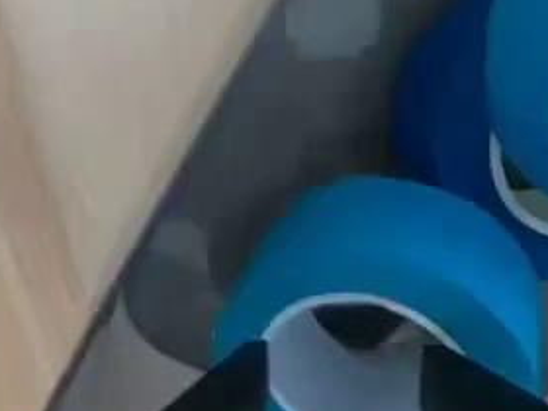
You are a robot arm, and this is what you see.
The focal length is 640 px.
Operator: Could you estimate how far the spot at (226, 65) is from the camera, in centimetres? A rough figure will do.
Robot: 13 centimetres
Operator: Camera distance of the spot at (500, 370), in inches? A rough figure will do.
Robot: 4 inches
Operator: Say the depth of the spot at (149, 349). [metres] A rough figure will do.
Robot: 0.15 metres
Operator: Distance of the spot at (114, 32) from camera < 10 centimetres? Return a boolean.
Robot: false
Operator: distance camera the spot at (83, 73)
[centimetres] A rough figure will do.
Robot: 13 centimetres
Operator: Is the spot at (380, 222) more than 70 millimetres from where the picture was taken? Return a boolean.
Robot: true
